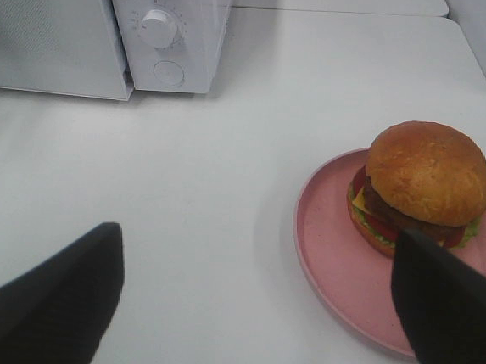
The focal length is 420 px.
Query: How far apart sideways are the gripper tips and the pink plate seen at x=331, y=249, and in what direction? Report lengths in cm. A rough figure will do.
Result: 6 right
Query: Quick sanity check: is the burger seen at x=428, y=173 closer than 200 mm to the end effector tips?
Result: nope
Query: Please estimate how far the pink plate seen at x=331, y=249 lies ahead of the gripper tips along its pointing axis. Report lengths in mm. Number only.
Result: 217
